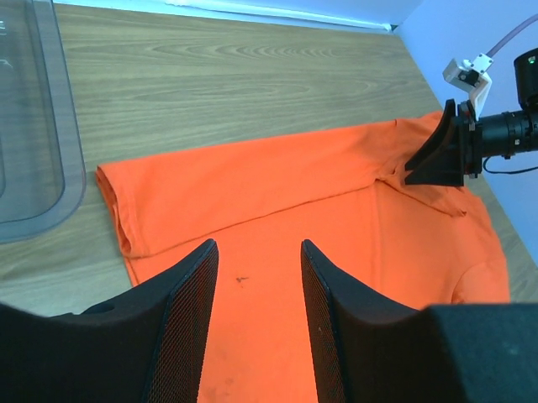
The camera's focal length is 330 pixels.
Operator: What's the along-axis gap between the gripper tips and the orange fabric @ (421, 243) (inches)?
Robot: Approx. 7.6 in
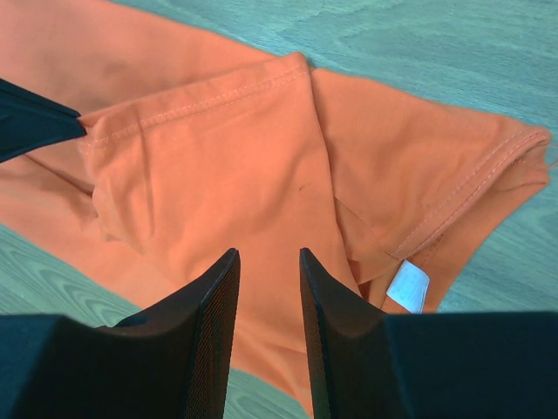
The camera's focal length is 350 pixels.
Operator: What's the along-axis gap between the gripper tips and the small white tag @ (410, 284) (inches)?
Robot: Approx. 0.6 in
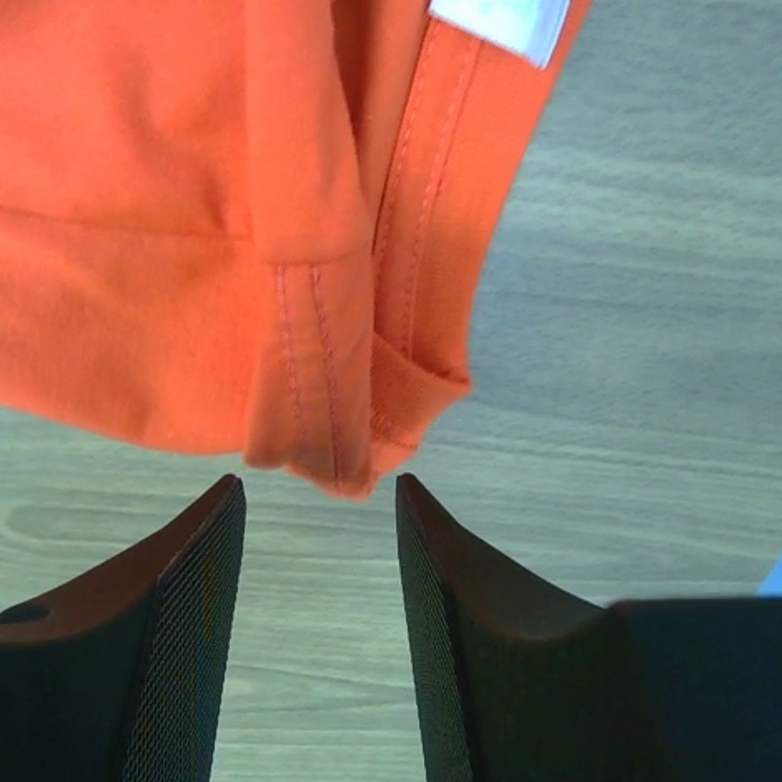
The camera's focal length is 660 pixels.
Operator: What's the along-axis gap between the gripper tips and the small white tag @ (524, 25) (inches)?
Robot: Approx. 1.9 in
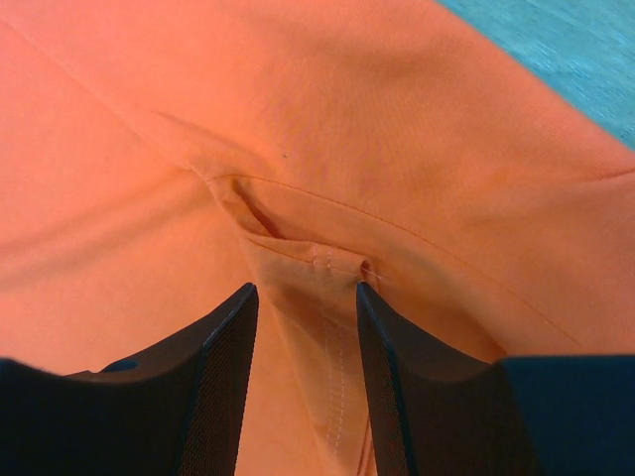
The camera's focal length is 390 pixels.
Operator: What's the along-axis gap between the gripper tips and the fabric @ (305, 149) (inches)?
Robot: Approx. 1.7 in
